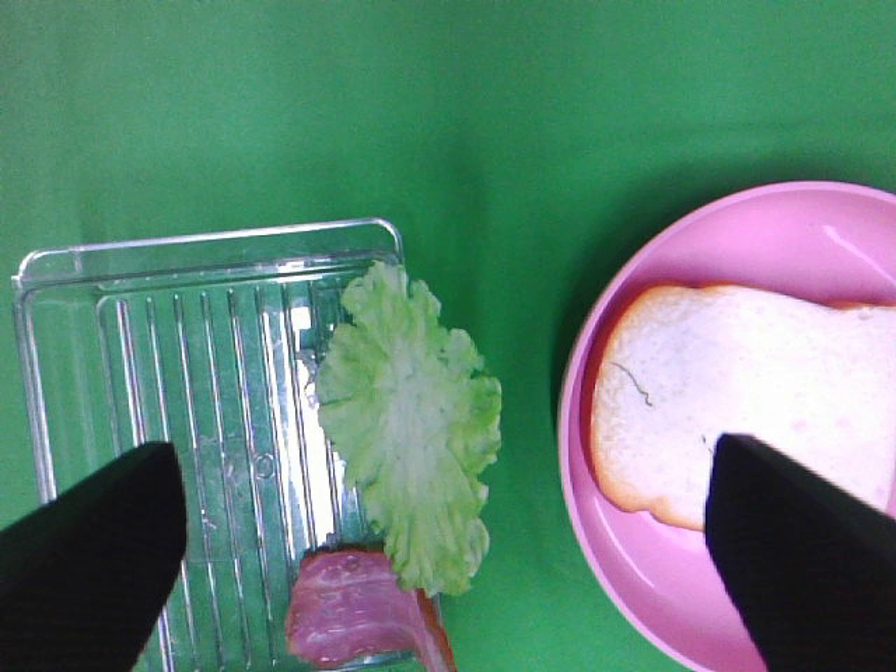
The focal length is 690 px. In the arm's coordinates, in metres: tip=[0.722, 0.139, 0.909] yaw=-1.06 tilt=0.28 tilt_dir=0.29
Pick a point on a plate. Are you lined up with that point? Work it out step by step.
Plate: at (814, 241)
Spot straight below the gripper: (417, 370)
Offset right in the picture ≈ 0.171 m
Offset up in the picture ≈ 0.046 m
Picture right, in the arm's axes = (cos(yaw), sin(yaw)) = (cos(-1.06), sin(-1.06)) = (0.489, -0.872)
Picture up, in the arm's axes = (-sin(yaw), cos(yaw)) = (0.872, 0.489)
Move = offset right × picture right + offset up × picture up = 0.171 × (0.489, -0.872) + 0.046 × (0.872, 0.489) = (0.124, -0.127) m
Target = tip + move = (0.722, 0.139) + (0.124, -0.127) = (0.846, 0.012) m
Distance to move = √(0.124² + (-0.127)²) = 0.177 m
Lined up (within 0.02 m)? 0.177 ≥ 0.02, so no
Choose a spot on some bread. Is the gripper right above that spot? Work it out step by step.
Bread: at (704, 363)
Spot straight below the gripper: (417, 370)
Offset right in the picture ≈ 0.119 m
Offset up in the picture ≈ -0.005 m
Picture right, in the arm's axes = (cos(yaw), sin(yaw)) = (cos(-1.06), sin(-1.06)) = (0.489, -0.872)
Picture up, in the arm's axes = (-sin(yaw), cos(yaw)) = (0.872, 0.489)
Move = offset right × picture right + offset up × picture up = 0.119 × (0.489, -0.872) + (-0.005) × (0.872, 0.489) = (0.054, -0.106) m
Target = tip + move = (0.722, 0.139) + (0.054, -0.106) = (0.776, 0.033) m
Distance to move = √(0.054² + (-0.106)²) = 0.119 m
Lined up (within 0.02 m)? 0.119 ≥ 0.02, so no
